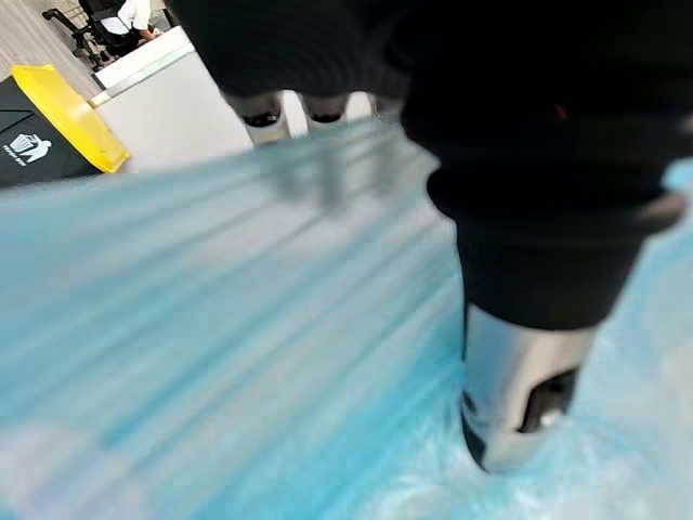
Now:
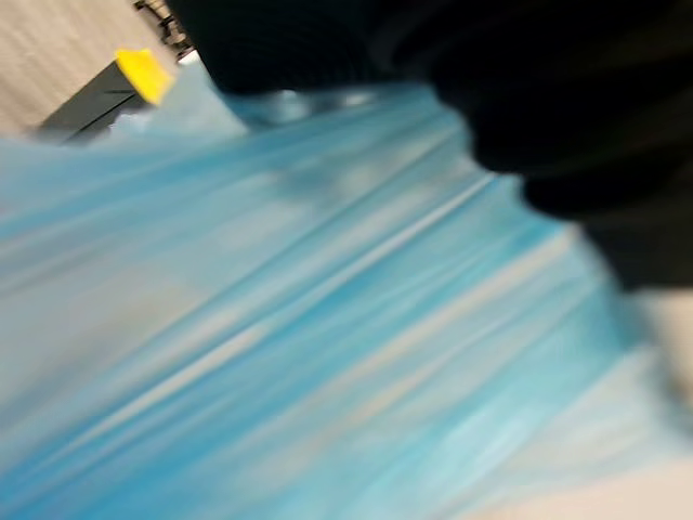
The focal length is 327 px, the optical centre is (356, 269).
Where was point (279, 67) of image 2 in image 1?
on the gripper
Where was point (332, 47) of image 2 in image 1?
on the gripper
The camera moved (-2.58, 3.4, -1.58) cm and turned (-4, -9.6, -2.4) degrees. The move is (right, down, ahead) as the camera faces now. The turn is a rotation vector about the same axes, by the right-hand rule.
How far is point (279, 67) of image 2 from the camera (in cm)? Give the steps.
Same point in image 1: it moves with the camera, so can't triangulate
Estimated depth ~ 11.0 cm
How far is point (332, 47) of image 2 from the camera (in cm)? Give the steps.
Same point in image 1: it moves with the camera, so can't triangulate
Estimated depth ~ 9.9 cm
